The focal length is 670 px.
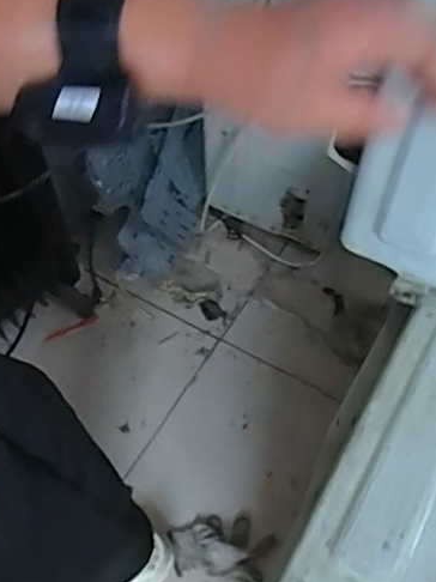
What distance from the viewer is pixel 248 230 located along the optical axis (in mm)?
1632

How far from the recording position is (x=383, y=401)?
0.705 meters

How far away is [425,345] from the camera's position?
74.1cm

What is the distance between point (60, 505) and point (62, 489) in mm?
15

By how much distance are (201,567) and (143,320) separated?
55.3 cm

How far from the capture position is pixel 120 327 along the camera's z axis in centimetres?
150.7

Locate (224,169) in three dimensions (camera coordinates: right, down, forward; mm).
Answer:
(11, -275, 1534)

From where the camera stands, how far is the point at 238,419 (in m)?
1.386

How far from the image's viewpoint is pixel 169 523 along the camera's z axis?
126.3cm

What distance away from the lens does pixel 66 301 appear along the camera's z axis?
1520 mm

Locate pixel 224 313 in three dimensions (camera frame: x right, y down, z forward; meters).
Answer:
(0.011, 0.053, 1.526)

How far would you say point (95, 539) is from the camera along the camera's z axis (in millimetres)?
553

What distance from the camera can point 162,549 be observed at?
119.8 cm

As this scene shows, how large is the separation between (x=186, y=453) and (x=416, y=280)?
73.4 centimetres

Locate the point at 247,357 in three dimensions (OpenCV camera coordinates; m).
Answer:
(0.061, 0.148, 1.471)
